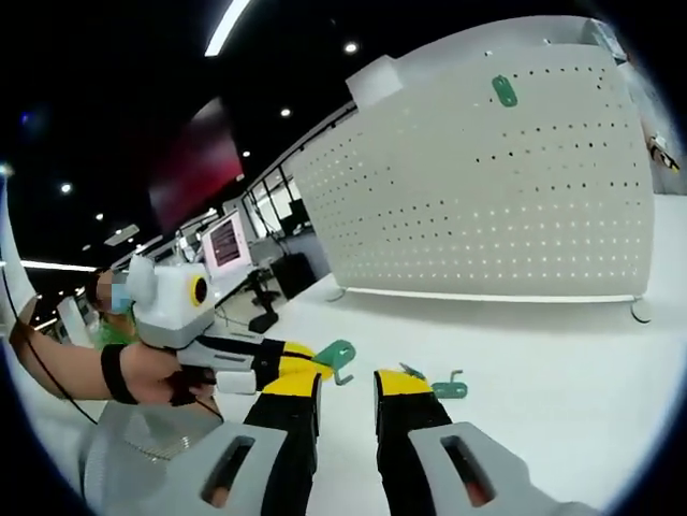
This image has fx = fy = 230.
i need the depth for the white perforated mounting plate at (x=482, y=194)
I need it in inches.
10.7 in.
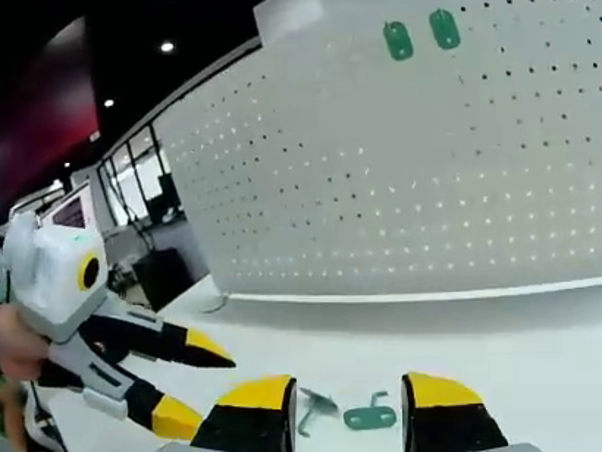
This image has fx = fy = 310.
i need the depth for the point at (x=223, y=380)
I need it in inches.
13.7 in.
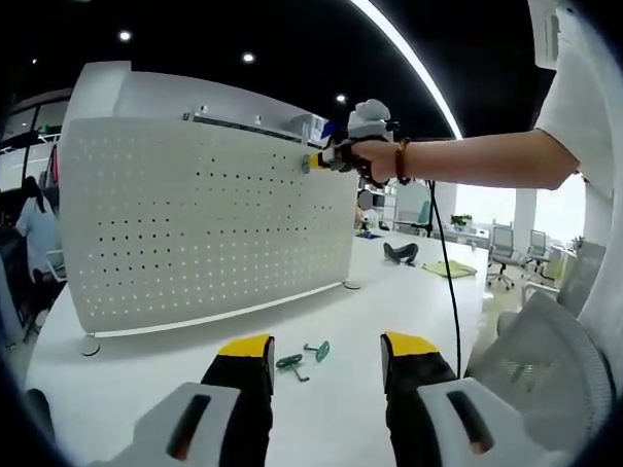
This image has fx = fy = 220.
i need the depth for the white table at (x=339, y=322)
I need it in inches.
17.0 in.
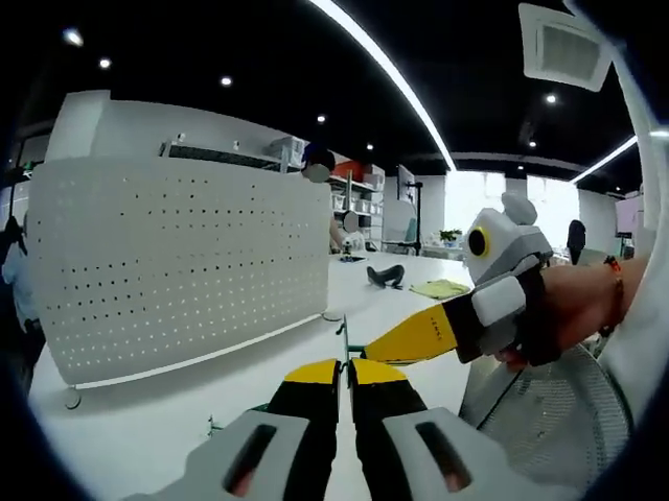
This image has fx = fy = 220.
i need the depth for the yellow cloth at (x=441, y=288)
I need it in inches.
34.6 in.
